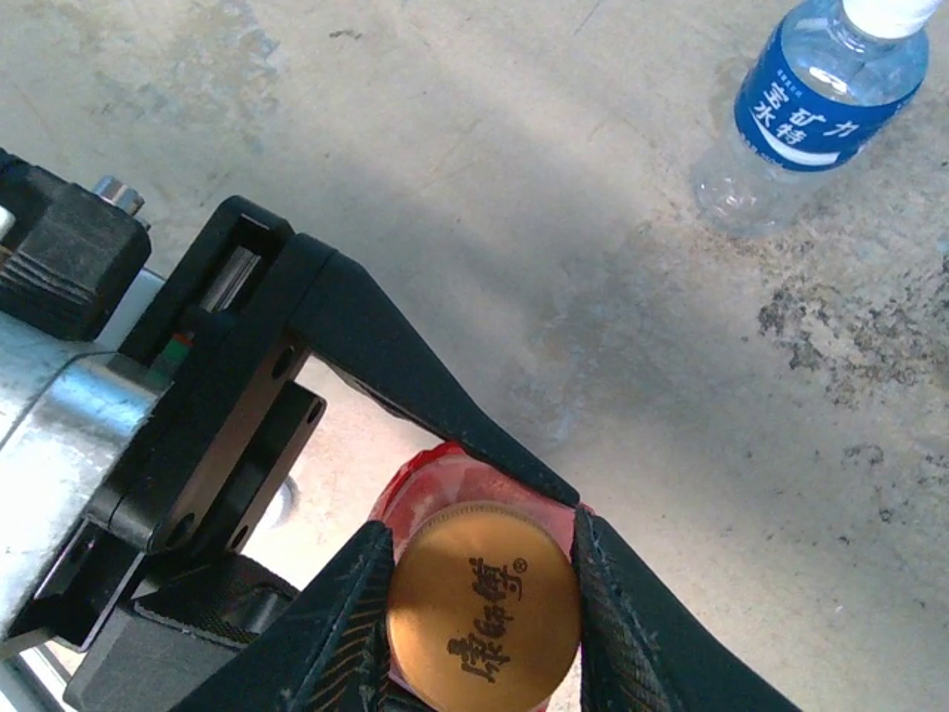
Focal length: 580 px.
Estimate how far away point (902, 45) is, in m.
0.222
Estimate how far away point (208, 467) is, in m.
0.117
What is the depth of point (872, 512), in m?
0.301
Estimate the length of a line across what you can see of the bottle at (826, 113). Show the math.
True size: about 6.2 cm
Edge pixels: (763, 51), (861, 148)
Apparent size = sqrt((861 - 763)^2 + (148 - 51)^2) = 138 px
